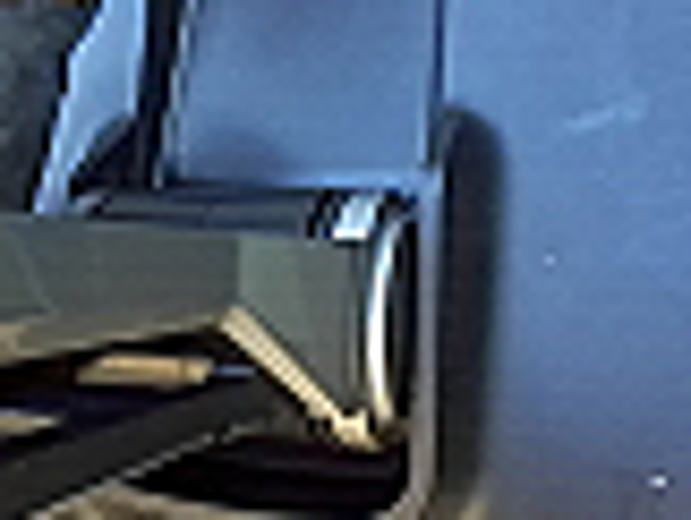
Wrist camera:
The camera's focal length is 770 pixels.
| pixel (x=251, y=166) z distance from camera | 0.476 m |
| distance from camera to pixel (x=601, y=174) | 0.398 m |
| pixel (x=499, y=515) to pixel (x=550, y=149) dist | 0.191 m |
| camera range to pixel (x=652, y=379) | 0.381 m |
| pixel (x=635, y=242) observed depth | 0.391 m |
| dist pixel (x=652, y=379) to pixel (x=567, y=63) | 0.169 m |
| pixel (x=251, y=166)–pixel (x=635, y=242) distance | 0.227 m |
